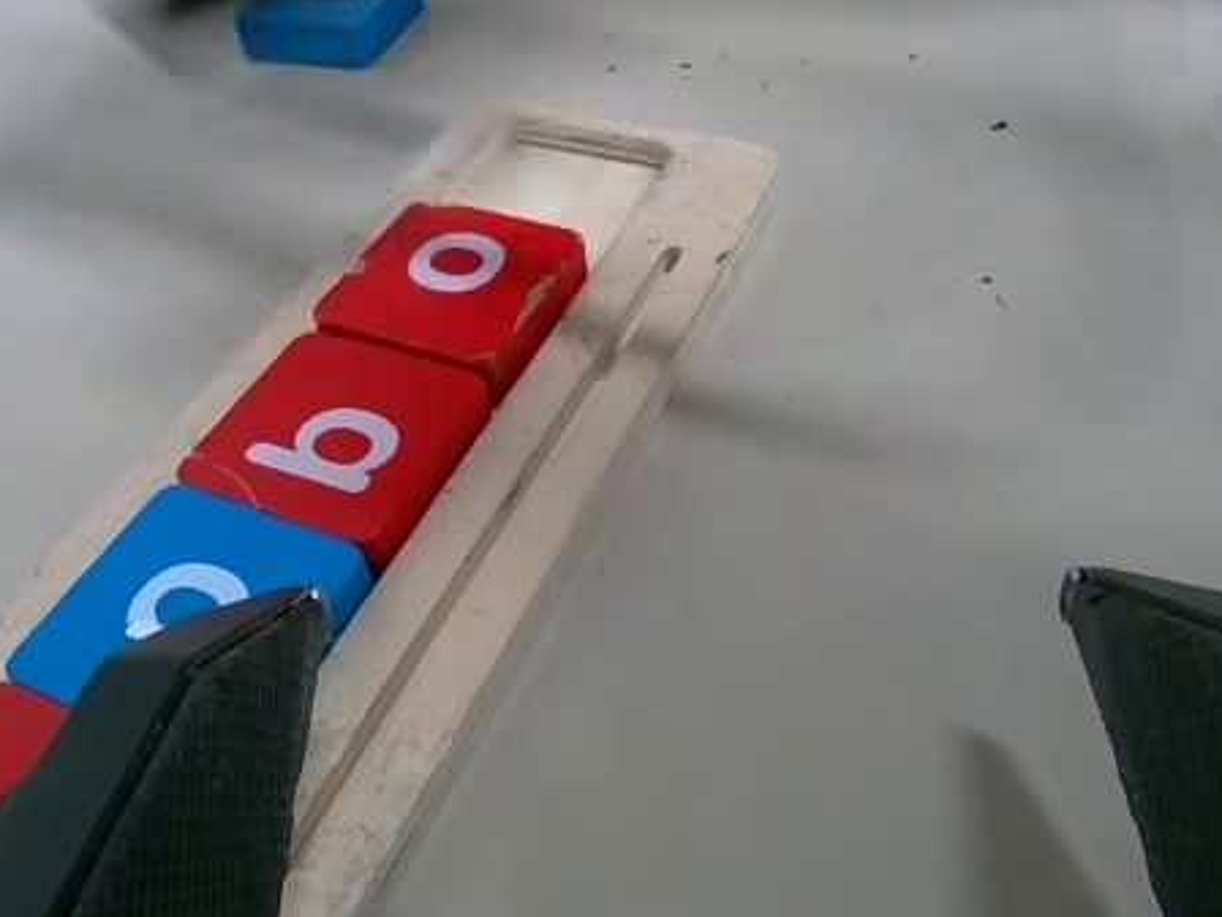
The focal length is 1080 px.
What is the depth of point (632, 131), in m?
0.186
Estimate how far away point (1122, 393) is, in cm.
14.7
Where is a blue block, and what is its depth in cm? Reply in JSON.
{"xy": [336, 12], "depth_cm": 21.5}
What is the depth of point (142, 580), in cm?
12.3
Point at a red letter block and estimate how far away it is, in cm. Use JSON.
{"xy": [461, 284], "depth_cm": 15.3}
